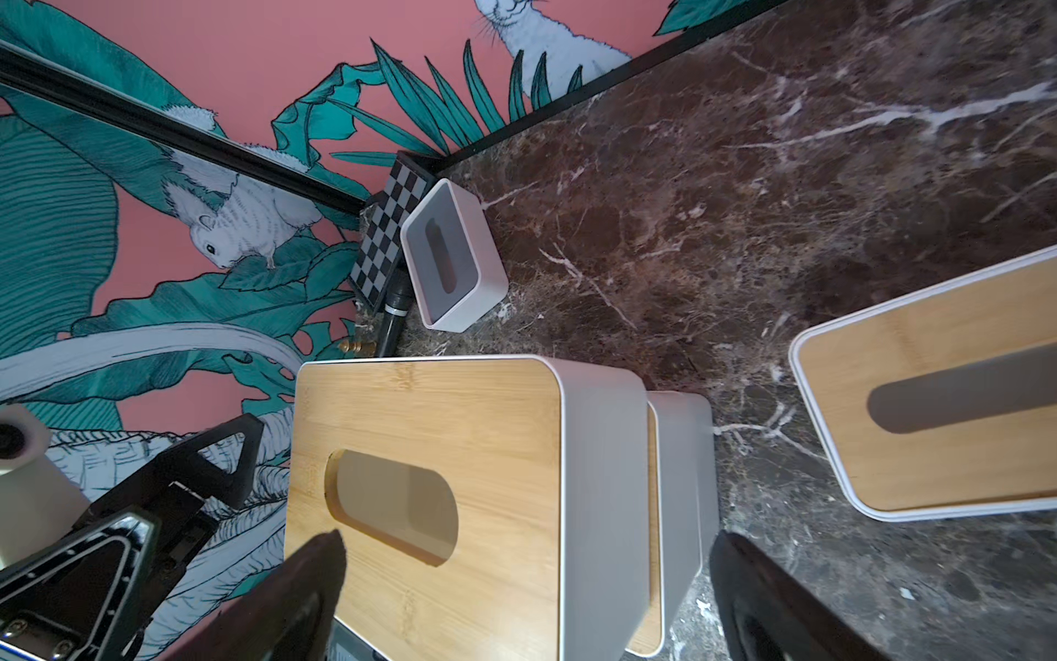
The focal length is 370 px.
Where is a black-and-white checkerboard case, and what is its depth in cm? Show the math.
Pixel: (409, 184)
Opposite edges: (357, 294), (415, 160)
Apparent size = √((415 − 357)² + (294 − 160)²) = 146 px
Physical size ≈ 24.5 cm
Depth = focal length × physical size ÷ apparent size = 370 × 24.5 ÷ 146 = 62.1 cm
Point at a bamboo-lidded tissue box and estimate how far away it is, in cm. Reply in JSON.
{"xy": [471, 466], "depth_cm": 14.6}
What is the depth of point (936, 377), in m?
0.230
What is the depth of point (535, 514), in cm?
12.7
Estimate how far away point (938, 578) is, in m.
0.260
